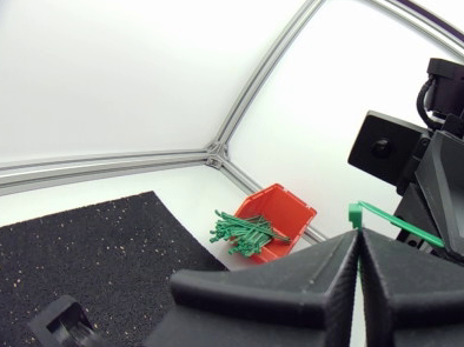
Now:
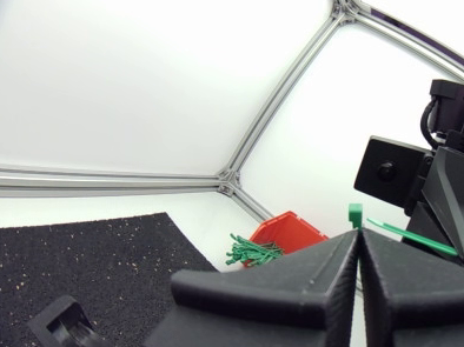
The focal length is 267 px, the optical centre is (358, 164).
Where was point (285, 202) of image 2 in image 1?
[274, 174]
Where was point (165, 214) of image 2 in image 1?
[152, 193]
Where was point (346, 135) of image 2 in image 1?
[339, 106]
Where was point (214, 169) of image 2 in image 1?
[202, 143]
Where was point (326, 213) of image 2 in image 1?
[315, 186]
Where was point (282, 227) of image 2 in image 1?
[268, 200]
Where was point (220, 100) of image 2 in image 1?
[206, 73]
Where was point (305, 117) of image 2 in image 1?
[293, 87]
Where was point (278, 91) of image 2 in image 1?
[266, 61]
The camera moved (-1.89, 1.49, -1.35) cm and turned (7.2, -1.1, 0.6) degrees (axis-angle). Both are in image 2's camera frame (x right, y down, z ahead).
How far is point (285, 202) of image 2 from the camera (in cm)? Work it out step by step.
Match in image 1: (274, 174)
Lens distortion: small
Without the rotation = (274, 174) rotated by (-7.2, 1.1, -0.6) degrees = (279, 209)
Parallax in y = 209 − 202 = 7 px, too small to triangulate
Depth by eye ≈ 85.1 cm
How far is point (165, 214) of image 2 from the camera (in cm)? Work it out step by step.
Match in image 1: (152, 193)
Lens distortion: too large to triangulate
Depth by eye ≈ 47.2 cm
